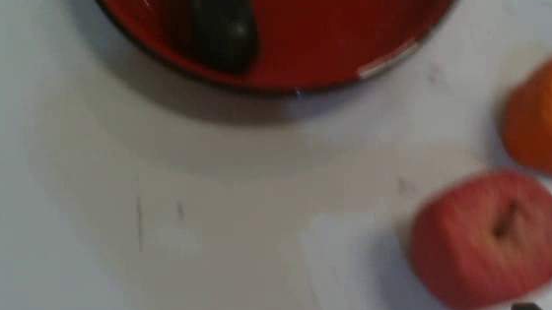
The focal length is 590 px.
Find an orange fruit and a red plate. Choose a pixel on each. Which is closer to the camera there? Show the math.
Orange fruit: pixel (544, 114), depth ≈ 31.7 cm
Red plate: pixel (344, 51), depth ≈ 36.7 cm
Comparison: 31.7 < 36.7
Closer to the camera: orange fruit
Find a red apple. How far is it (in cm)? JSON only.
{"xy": [490, 238], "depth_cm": 28.3}
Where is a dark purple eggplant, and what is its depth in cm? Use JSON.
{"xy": [220, 28], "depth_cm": 33.1}
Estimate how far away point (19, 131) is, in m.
0.350
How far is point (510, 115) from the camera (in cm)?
35.1
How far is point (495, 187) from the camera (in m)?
0.289
